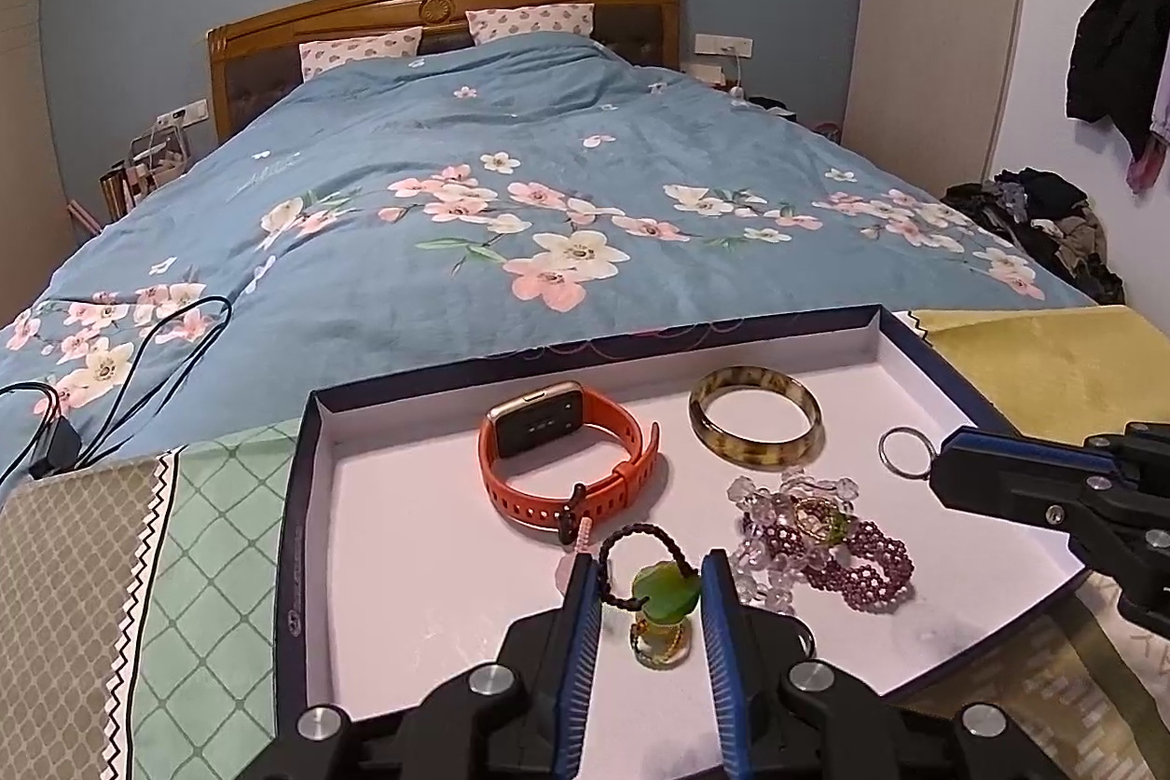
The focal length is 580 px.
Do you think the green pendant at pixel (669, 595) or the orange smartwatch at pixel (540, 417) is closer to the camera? The green pendant
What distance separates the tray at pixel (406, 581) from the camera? 19.0 cm
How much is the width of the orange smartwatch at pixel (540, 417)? 6.8 cm
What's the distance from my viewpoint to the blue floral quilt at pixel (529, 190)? 71.2 cm
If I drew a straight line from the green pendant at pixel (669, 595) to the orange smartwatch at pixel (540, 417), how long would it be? 12.8 cm
